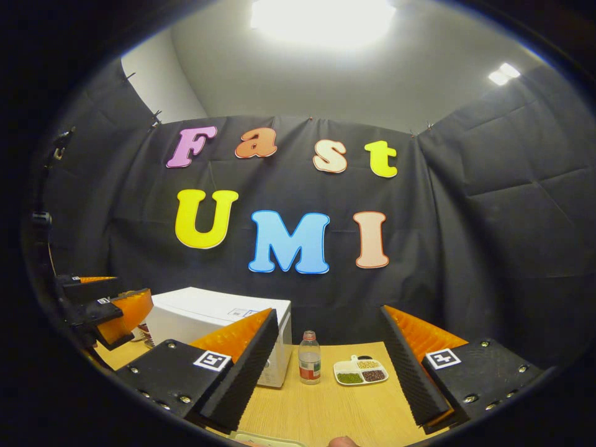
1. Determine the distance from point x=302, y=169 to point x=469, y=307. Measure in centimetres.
104.4 cm
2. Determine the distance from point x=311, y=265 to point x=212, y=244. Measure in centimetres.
47.5 cm
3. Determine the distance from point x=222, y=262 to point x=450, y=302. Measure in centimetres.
102.4 cm
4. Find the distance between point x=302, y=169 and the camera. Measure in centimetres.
96.1 cm
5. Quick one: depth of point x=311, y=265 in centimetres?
84.0 cm
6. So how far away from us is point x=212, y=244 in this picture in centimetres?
87.5 cm
